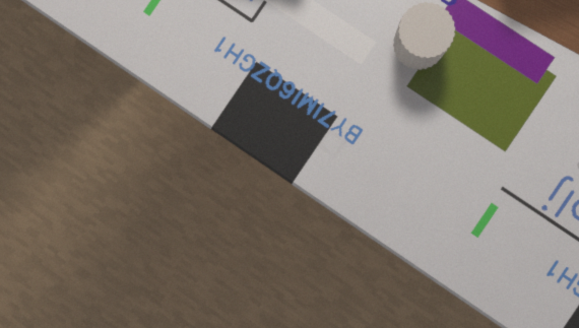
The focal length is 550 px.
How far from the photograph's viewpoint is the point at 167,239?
4.134 feet

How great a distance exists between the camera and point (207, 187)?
125.9 centimetres

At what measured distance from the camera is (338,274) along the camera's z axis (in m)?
1.222

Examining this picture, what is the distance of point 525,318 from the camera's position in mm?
346

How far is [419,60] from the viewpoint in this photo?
0.338m

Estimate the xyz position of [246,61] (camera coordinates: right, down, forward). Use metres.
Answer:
(-0.028, -0.068, 0.371)

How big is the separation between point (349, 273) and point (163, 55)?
0.929m

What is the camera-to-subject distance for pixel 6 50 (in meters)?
1.316

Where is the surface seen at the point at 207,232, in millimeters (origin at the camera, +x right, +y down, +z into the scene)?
(-184, 155, 1253)

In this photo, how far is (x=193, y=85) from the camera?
37.3 cm

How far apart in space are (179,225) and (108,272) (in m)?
0.194

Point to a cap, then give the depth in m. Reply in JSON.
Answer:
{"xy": [424, 36], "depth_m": 0.330}

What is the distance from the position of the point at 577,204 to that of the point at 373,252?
0.888 metres

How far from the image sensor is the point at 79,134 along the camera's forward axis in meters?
1.290
